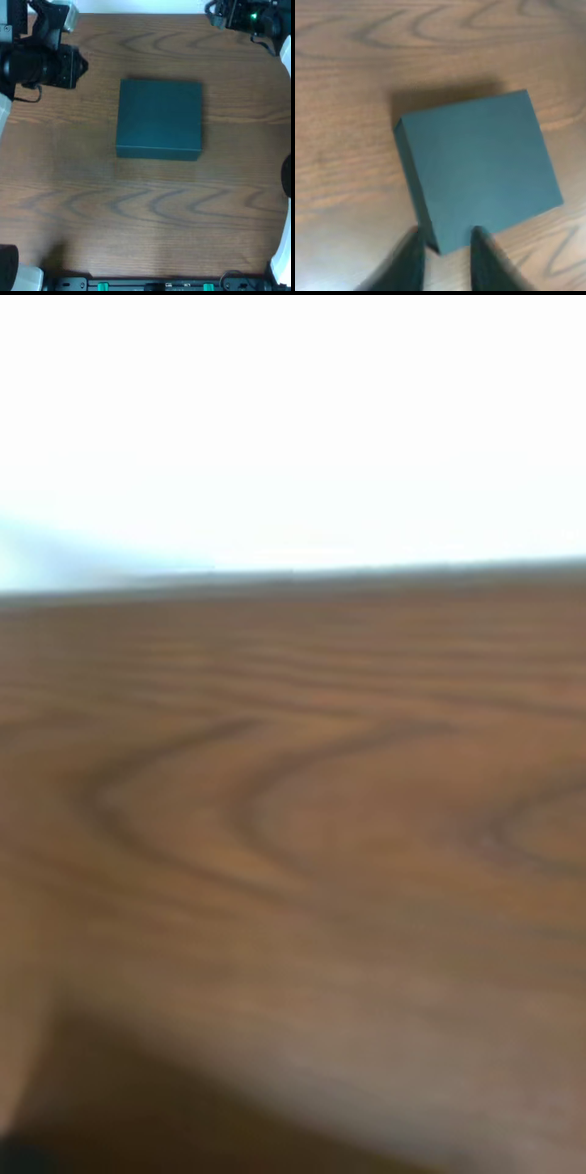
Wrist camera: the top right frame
Say whether the arm needs to shift left or right to align with the container at pixel column 478, row 168.
right
After a 10 centimeters push forward along its pointing axis, is the end effector still shy of the container at pixel column 478, row 168?
yes
